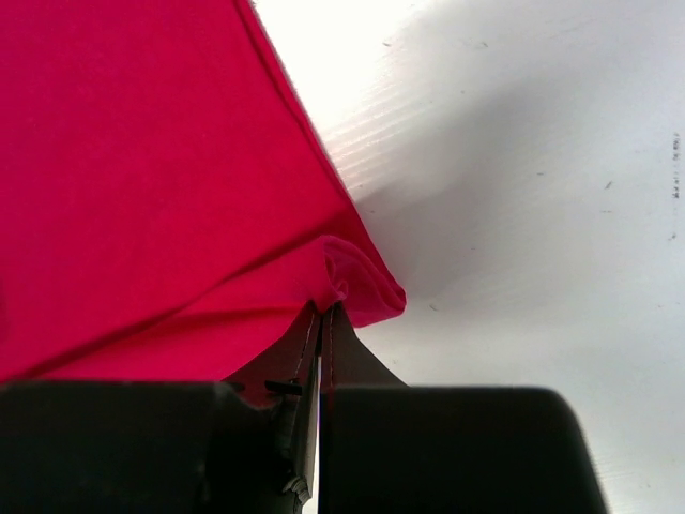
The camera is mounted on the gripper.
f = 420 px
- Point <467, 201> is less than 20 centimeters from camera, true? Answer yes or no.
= yes
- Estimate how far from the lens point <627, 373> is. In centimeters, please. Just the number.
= 20.6
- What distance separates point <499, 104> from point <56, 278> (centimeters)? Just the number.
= 23.0
